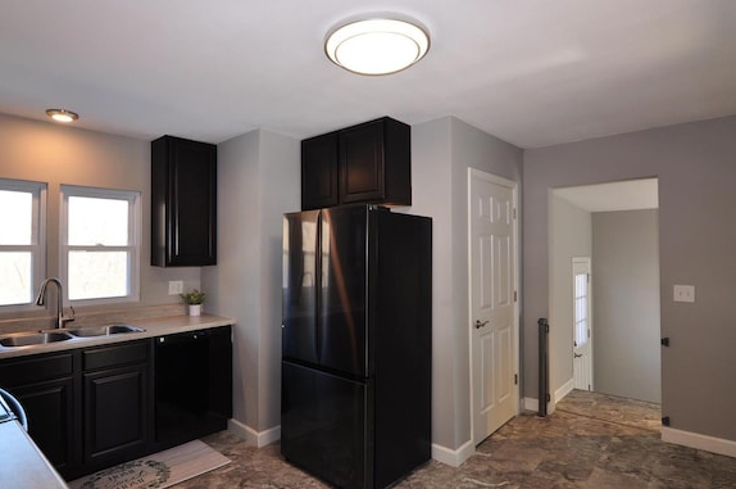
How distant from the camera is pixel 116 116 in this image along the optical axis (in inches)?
115

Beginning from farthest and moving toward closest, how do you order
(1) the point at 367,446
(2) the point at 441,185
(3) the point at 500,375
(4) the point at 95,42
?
(3) the point at 500,375
(2) the point at 441,185
(1) the point at 367,446
(4) the point at 95,42

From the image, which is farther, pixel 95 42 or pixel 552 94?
pixel 552 94

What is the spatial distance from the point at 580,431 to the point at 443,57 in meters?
3.06

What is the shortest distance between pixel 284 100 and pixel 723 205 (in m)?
3.09

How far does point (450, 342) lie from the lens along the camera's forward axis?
2.95 meters

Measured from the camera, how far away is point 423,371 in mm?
2928

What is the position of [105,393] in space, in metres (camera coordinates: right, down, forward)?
(-1.72, 0.98, 2.75)

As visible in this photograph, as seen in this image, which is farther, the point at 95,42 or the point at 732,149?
the point at 732,149

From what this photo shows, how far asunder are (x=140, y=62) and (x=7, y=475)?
6.13ft

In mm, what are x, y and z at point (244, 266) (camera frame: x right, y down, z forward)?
(-988, 176, 3388)

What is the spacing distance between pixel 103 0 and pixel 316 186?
78.4 inches

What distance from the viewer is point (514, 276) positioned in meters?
3.84

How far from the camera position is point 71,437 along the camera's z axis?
258 centimetres

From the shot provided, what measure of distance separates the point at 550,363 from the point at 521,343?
12.7 inches

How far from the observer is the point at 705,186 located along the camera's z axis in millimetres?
3156

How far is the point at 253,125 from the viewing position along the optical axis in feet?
10.5

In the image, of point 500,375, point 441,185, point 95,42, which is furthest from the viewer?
point 500,375

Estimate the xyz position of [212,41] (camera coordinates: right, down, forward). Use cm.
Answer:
(-71, -91, 193)

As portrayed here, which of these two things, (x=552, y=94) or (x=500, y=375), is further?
(x=500, y=375)

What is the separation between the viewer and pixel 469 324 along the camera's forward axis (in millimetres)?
3126

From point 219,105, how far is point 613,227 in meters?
5.72

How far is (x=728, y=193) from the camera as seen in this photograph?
307 cm
